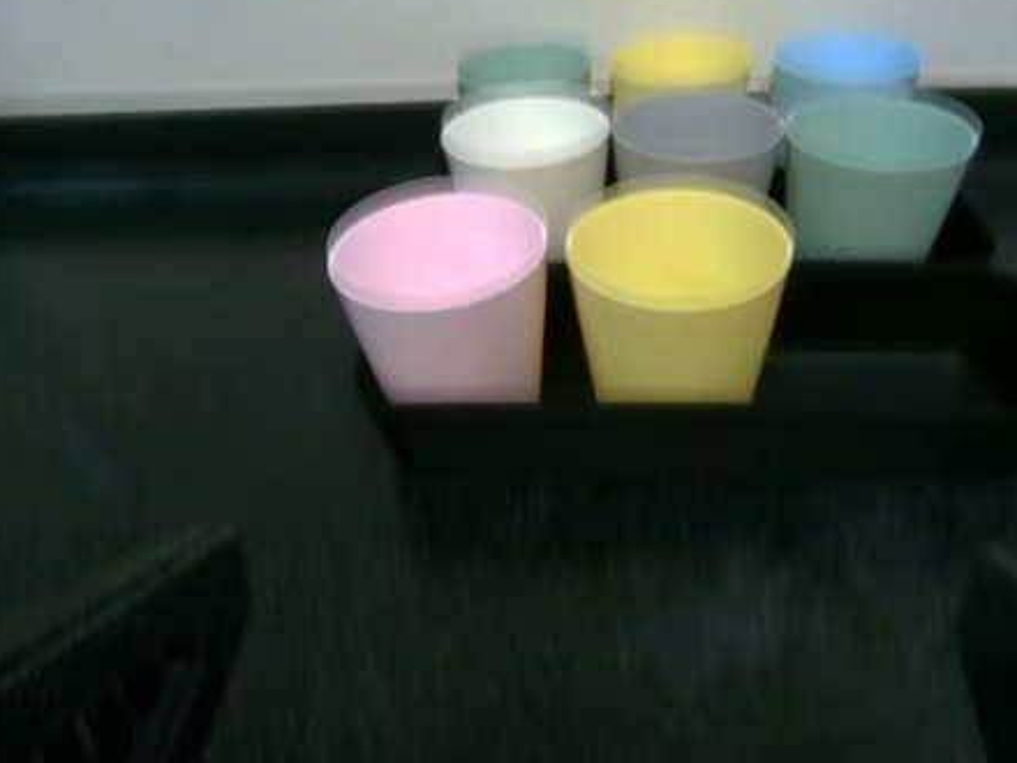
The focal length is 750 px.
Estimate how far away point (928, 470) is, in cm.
27.7
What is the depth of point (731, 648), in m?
0.235
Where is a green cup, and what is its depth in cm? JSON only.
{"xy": [881, 149], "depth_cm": 36.4}
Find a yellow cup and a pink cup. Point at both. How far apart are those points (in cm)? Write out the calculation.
Yellow cup: pixel (676, 250), depth ≈ 31.0 cm
Pink cup: pixel (433, 246), depth ≈ 30.0 cm
Offset in the image plane ≈ 9.9 cm
Depth offset = 31.0 - 30.0 = 1.0 cm
Total distance = √(offset in the image plane² + depth offset²) = √(9.9² + 1.0²) = 10.0 cm
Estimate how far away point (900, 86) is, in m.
0.391
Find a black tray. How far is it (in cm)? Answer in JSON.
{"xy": [928, 382], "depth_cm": 32.1}
